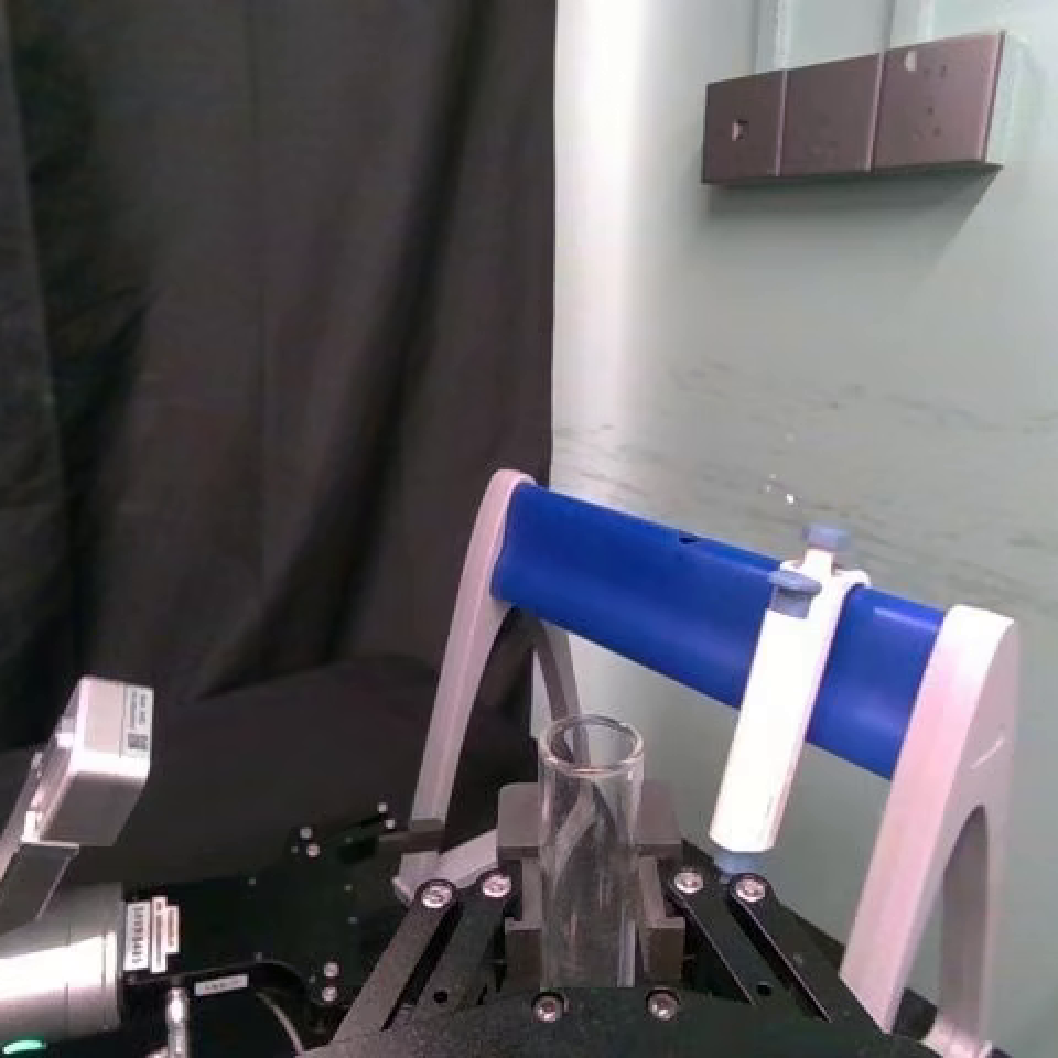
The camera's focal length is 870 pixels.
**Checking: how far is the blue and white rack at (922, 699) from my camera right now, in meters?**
About 0.32 m

